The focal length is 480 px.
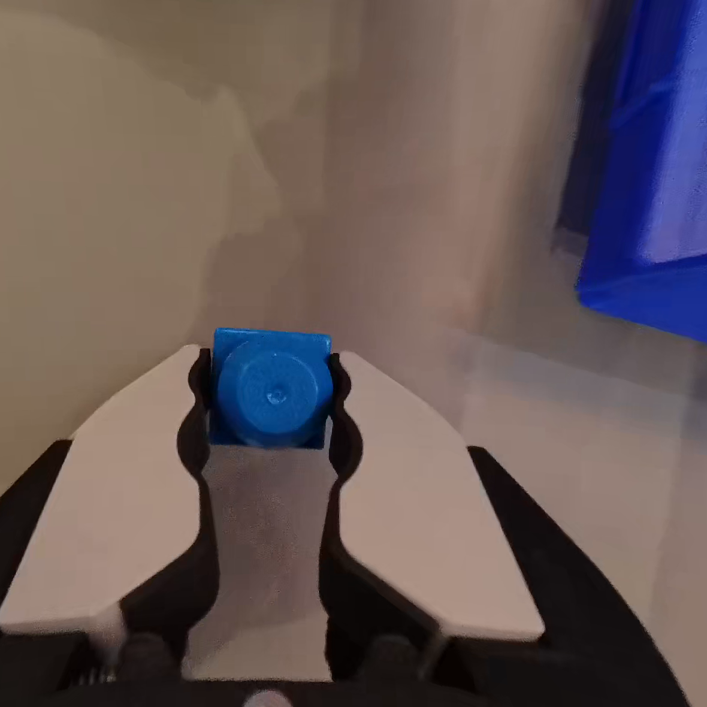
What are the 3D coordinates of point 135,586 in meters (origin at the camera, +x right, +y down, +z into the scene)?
(-0.030, 0.032, 0.060)

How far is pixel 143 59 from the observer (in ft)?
0.614

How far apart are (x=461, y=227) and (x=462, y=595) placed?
0.166 meters

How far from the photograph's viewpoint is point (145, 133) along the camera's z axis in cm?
18.3

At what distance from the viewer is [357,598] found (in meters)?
0.071

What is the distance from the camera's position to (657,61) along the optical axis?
18.8cm

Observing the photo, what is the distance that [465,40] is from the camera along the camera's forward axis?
0.222 meters

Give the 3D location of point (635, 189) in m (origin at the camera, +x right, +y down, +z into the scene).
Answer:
(0.086, -0.050, 0.176)

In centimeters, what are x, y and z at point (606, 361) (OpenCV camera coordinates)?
(9.7, 0.5, 21.6)

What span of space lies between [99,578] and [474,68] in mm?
233

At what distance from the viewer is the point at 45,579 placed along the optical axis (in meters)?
0.059

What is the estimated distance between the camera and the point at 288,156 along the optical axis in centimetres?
19.6

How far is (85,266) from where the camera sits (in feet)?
0.560

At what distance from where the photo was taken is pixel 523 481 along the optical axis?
0.200 meters
